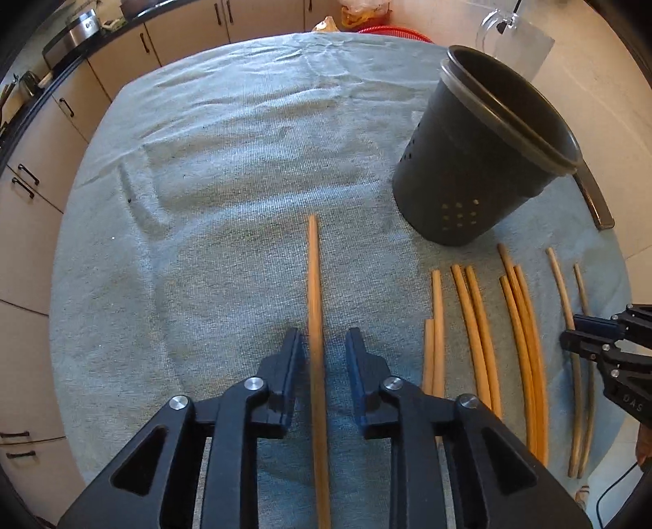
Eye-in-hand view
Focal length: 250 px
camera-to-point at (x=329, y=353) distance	0.126 m
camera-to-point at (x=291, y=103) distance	0.184 m
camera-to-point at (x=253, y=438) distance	0.061 m
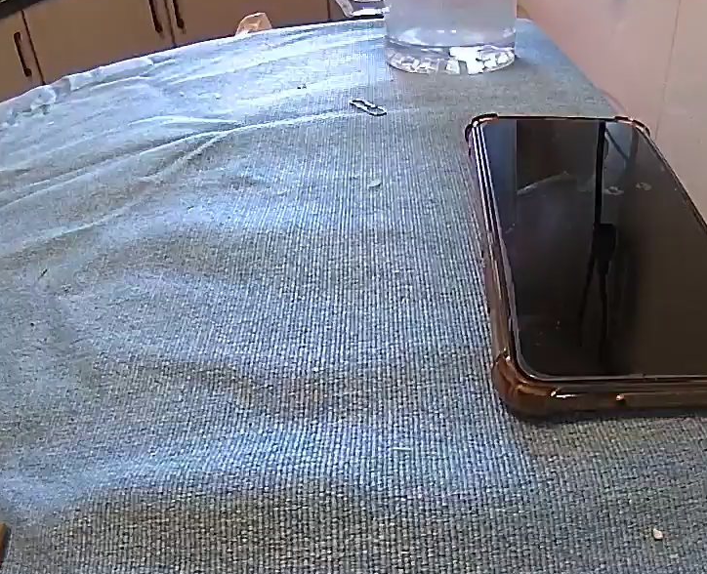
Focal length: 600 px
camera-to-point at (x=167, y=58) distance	0.440 m
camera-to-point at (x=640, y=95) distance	0.463 m
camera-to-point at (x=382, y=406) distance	0.143 m
